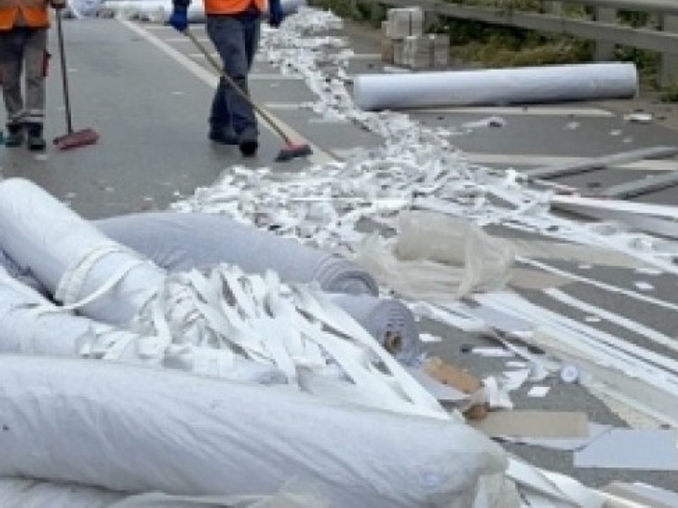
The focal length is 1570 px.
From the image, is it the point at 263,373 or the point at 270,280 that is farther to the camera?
the point at 270,280

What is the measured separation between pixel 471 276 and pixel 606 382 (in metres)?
1.17

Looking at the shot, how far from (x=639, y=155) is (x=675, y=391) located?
4.38 m

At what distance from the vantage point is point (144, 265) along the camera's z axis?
517 centimetres

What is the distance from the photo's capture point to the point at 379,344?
4.74m

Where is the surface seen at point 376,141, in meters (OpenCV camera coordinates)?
(0.24, -0.73, 10.27)

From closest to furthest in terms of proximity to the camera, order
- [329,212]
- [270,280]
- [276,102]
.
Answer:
[270,280]
[329,212]
[276,102]

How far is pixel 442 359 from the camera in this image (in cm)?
540

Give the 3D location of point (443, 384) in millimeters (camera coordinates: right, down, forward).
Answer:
(315, 402, 4915)

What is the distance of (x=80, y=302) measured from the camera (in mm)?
4949

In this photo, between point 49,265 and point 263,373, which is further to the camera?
point 49,265

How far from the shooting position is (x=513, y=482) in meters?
3.97

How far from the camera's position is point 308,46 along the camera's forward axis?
17147 mm

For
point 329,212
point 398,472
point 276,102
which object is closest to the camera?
point 398,472

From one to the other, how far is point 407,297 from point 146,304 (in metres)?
1.54

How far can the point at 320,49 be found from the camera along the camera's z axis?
663 inches

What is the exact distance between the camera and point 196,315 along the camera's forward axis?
464cm

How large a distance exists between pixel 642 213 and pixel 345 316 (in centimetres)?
297

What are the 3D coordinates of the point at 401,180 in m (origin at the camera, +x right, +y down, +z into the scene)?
(0.33, -0.39, 8.47)

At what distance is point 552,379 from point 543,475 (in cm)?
116

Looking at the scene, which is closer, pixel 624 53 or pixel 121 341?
pixel 121 341

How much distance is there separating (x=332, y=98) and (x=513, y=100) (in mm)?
1552

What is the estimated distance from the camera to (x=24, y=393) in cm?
362
